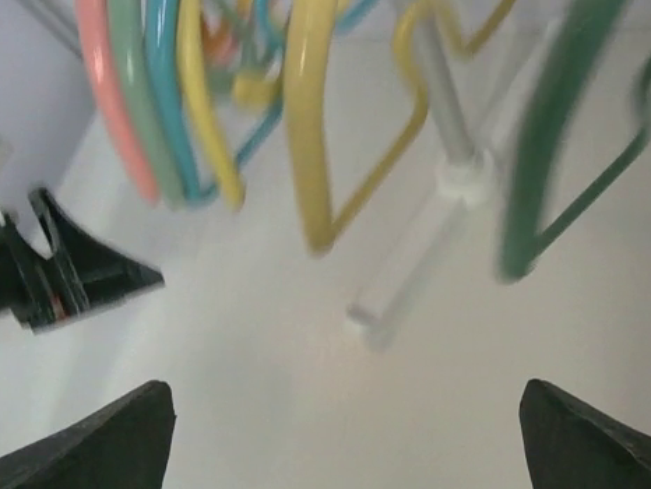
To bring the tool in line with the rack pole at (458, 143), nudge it right.
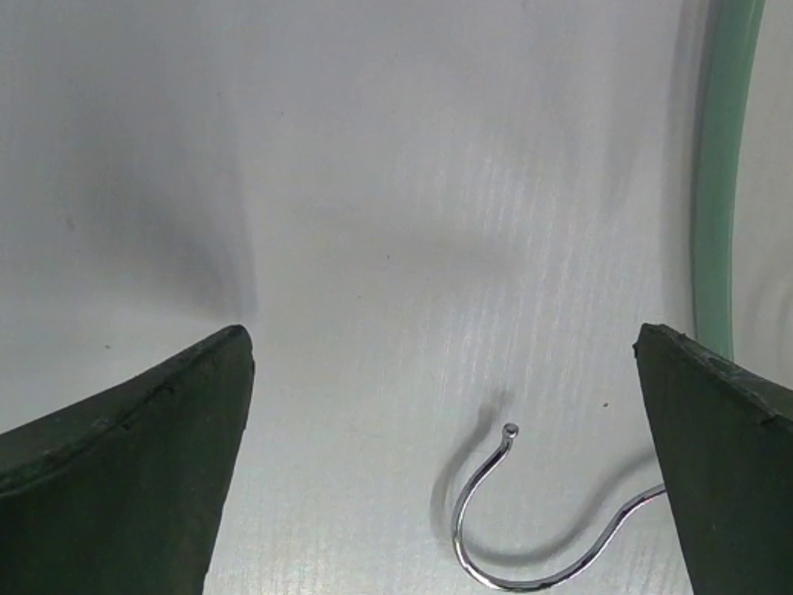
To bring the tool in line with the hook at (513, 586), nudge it right.
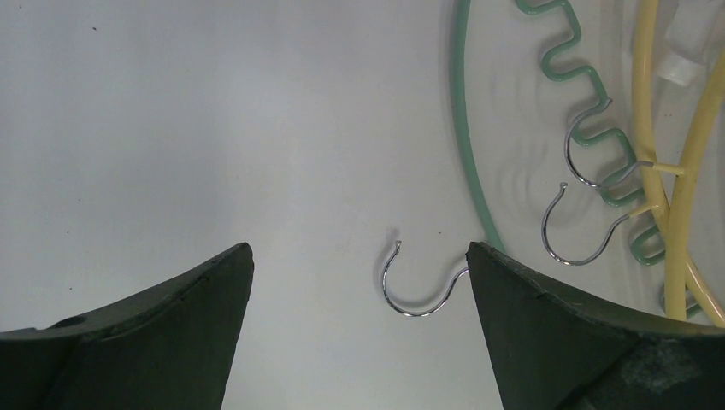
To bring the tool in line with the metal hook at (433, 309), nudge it right.
